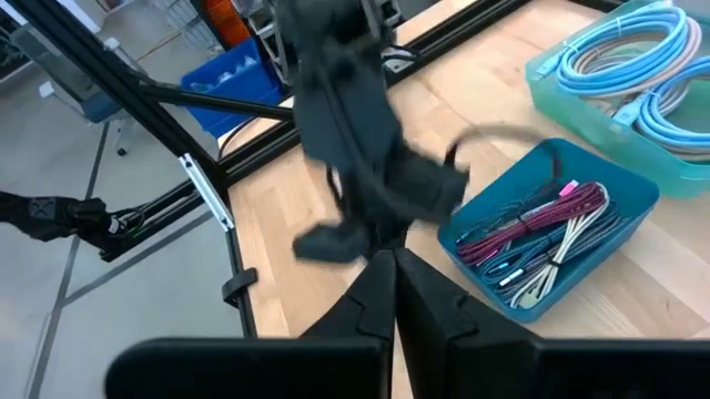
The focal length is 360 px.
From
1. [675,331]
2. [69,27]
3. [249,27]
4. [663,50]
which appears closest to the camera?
[675,331]

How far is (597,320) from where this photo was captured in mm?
349

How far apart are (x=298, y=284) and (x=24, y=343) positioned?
2478mm

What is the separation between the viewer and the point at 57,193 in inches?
119.18

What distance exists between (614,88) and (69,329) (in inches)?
101.65

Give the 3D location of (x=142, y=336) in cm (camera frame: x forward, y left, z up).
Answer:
(173.9, 103.3, -65.8)

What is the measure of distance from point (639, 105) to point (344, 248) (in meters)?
0.393

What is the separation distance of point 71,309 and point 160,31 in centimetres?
302.0

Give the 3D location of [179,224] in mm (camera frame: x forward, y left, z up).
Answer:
(2177, 1065, -141)

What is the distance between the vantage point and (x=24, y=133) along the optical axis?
435.0 centimetres

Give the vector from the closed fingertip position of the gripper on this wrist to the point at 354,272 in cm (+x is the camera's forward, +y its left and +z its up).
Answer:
(37.9, 1.1, -7.7)

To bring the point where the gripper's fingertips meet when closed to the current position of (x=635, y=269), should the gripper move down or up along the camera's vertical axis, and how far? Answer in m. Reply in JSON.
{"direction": "down", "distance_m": 0.051}

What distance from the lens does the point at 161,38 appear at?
376.8cm

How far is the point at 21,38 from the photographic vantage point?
260.2 centimetres

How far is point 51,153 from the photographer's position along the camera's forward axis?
363.5 cm

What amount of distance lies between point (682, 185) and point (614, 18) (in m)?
0.264

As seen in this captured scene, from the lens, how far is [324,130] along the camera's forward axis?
22.6cm

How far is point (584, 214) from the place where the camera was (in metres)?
0.383

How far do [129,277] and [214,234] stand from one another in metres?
0.575

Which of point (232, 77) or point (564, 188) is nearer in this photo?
point (564, 188)

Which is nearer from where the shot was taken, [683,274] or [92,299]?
[683,274]

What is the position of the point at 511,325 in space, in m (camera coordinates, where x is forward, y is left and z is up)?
(0.062, -0.027, -0.022)

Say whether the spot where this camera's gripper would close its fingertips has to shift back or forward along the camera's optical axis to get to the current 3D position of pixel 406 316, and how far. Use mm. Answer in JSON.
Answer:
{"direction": "back", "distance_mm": 24}

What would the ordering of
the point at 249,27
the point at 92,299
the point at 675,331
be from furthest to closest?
the point at 249,27 > the point at 92,299 > the point at 675,331

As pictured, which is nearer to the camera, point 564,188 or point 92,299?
point 564,188

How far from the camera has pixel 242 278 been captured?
0.546 m

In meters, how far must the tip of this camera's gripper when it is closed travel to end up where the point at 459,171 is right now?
0.207
